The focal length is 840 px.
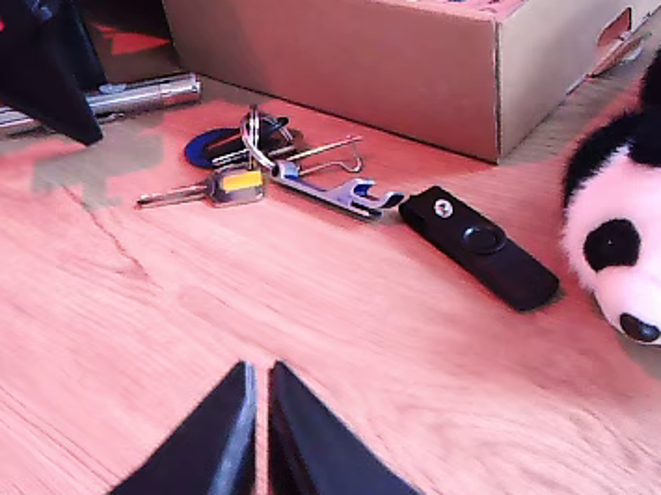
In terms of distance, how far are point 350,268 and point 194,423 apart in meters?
0.228

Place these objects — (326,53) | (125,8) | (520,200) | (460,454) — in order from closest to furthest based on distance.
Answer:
1. (460,454)
2. (520,200)
3. (326,53)
4. (125,8)

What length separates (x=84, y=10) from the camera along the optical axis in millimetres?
564

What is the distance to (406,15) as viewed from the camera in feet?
1.142

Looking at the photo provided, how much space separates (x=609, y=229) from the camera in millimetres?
273

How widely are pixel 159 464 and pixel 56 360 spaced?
235 millimetres

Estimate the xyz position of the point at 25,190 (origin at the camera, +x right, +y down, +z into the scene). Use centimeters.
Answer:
(-15.0, -2.8, 40.5)

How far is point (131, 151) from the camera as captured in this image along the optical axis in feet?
1.375

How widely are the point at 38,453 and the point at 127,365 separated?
4.4cm

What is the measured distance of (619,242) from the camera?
10.63 inches

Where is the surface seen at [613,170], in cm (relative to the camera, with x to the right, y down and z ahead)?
(8.9, -2.5, 27.9)

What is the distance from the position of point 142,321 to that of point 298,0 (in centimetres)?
16.3

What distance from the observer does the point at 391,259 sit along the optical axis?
13.21 inches

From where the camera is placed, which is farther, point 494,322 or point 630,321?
point 494,322

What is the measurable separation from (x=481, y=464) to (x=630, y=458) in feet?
0.137

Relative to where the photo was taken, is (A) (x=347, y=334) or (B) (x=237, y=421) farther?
(A) (x=347, y=334)

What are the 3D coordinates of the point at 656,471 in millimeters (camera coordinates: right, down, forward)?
(91, 63, 255)

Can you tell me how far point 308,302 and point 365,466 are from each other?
0.225 m

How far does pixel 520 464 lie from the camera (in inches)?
10.29

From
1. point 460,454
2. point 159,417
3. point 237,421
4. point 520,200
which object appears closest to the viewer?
point 237,421

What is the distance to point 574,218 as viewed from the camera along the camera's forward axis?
0.956ft

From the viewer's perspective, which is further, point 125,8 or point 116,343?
point 125,8

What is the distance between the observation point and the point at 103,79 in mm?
455
